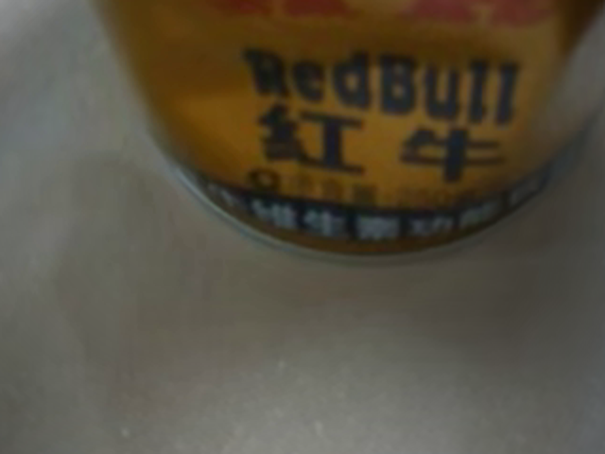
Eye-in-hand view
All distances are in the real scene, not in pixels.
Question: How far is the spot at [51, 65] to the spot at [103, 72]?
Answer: 8 mm.

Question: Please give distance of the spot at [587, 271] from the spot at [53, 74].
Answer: 78 mm.

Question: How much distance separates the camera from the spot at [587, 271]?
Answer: 146 mm.

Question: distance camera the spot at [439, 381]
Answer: 142 mm.

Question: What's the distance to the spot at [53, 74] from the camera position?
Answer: 162 mm.

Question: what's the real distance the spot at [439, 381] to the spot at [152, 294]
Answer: 38 mm.

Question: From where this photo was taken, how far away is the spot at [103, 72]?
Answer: 161 mm.

